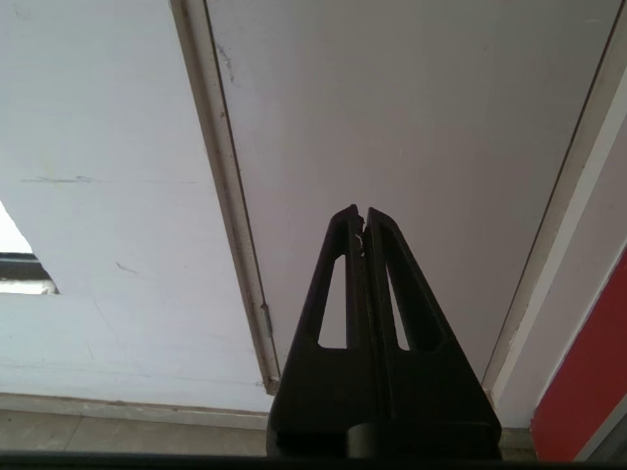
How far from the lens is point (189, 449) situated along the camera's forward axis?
1.13 meters

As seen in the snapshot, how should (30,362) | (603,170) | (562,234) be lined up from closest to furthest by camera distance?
(603,170)
(562,234)
(30,362)

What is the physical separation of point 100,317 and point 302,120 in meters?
0.64

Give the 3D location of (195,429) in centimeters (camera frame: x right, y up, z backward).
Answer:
(-32.6, -53.9, -117.7)

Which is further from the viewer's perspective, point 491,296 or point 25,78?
point 491,296

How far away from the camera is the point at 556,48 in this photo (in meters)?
0.52

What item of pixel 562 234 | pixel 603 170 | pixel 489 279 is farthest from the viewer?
pixel 489 279

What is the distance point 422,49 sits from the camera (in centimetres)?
54.1

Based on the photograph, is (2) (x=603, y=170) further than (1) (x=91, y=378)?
No

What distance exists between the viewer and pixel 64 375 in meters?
1.11

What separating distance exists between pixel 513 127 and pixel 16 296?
3.309 ft

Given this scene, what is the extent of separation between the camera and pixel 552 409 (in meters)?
0.88

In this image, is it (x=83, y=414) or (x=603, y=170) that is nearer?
(x=603, y=170)

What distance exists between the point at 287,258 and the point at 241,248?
0.09 meters

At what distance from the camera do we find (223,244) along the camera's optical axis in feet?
2.47

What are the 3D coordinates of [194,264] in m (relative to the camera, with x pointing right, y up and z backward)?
(-0.218, -0.054, -0.790)

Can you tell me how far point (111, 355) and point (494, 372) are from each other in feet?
2.94

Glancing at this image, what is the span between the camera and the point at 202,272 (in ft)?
2.63

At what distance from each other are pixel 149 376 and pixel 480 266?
2.726 ft

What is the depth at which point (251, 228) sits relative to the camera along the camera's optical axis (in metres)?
0.77

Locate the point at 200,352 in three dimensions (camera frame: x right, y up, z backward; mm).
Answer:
(-257, -269, -976)

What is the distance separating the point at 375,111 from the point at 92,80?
389 mm

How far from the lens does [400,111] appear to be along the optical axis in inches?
23.50
